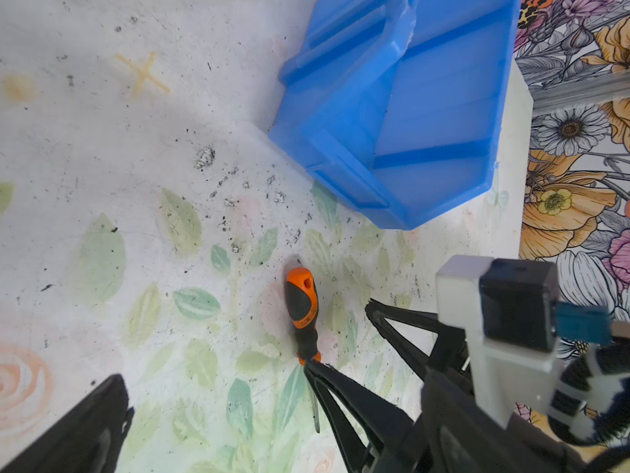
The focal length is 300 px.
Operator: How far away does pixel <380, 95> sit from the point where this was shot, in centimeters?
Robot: 34.0 centimeters
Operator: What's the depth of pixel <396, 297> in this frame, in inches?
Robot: 15.0 inches
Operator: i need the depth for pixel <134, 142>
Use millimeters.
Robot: 168 millimeters
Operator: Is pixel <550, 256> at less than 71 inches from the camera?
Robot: yes
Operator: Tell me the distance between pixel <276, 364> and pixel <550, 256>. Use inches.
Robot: 29.3 inches
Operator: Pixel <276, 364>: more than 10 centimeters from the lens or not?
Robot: yes
